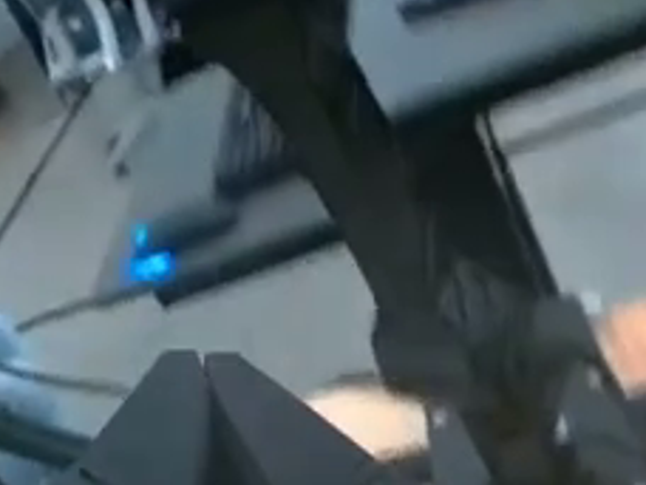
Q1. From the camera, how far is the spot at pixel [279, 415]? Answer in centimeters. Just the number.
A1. 8.7

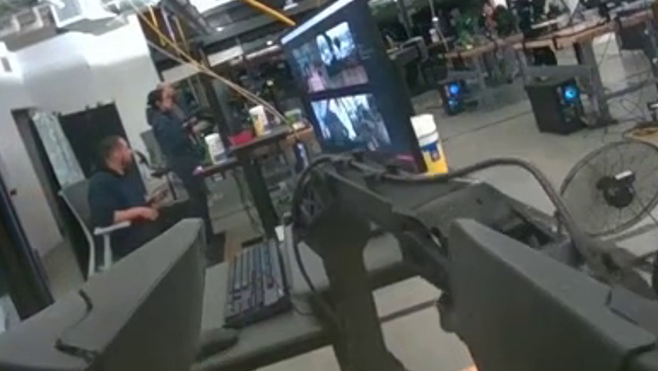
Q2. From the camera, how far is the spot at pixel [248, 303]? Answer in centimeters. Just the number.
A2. 123.6

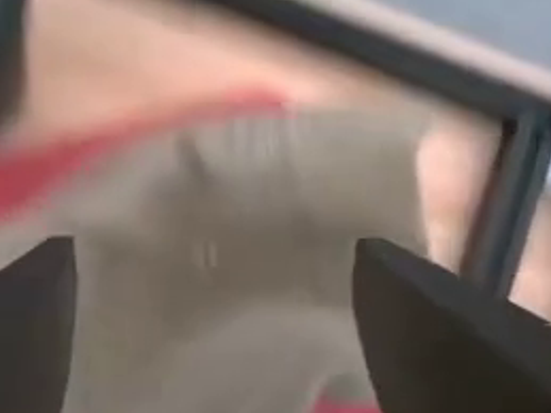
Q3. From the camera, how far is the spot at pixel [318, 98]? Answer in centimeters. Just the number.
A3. 37.4

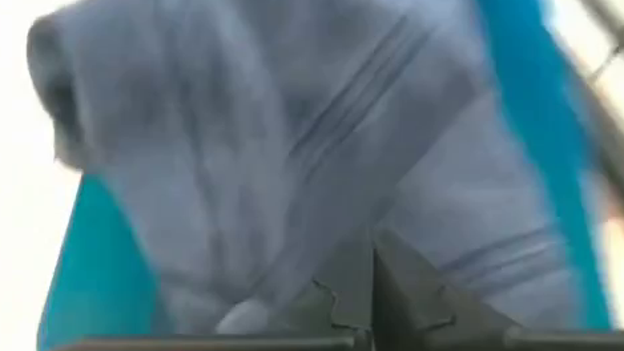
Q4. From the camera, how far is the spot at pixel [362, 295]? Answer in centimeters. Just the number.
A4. 6.9

